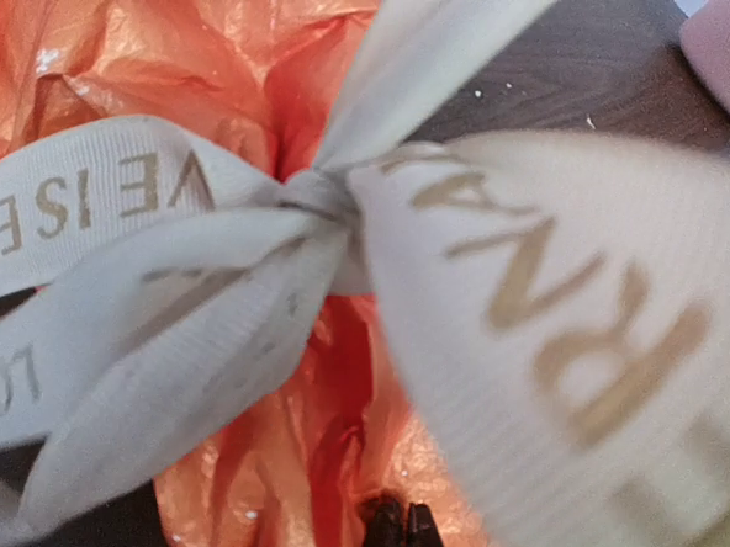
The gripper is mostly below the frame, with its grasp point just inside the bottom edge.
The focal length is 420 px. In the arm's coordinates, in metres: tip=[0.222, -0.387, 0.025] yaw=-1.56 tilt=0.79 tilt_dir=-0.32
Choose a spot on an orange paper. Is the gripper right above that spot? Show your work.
Orange paper: at (279, 494)
Spot straight below the gripper: (386, 512)
Offset right in the image ≈ -0.031 m
Offset up in the image ≈ 0.009 m
Image right, in the arm's axes = (cos(yaw), sin(yaw)) = (cos(-1.56), sin(-1.56)) = (0.011, -1.000)
Image up, in the arm's axes = (-sin(yaw), cos(yaw)) = (1.000, 0.011)
Move = offset right * image right + offset up * image up = -0.031 * (0.011, -1.000) + 0.009 * (1.000, 0.011) = (0.009, 0.031) m
Target = tip + move = (0.222, -0.387) + (0.009, 0.031) = (0.231, -0.356) m
Length of the move = sqrt(0.009^2 + 0.031^2) = 0.032 m
Lined up (within 0.02 m)? 0.032 >= 0.02, so no
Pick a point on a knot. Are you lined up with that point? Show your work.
Knot: at (317, 196)
Spot straight below the gripper: (386, 512)
Offset right in the image ≈ -0.029 m
Offset up in the image ≈ 0.059 m
Image right, in the arm's axes = (cos(yaw), sin(yaw)) = (cos(-1.56), sin(-1.56)) = (0.011, -1.000)
Image up, in the arm's axes = (-sin(yaw), cos(yaw)) = (1.000, 0.011)
Move = offset right * image right + offset up * image up = -0.029 * (0.011, -1.000) + 0.059 * (1.000, 0.011) = (0.059, 0.030) m
Target = tip + move = (0.222, -0.387) + (0.059, 0.030) = (0.281, -0.357) m
Length of the move = sqrt(0.059^2 + 0.030^2) = 0.066 m
Lined up (within 0.02 m)? 0.066 >= 0.02, so no
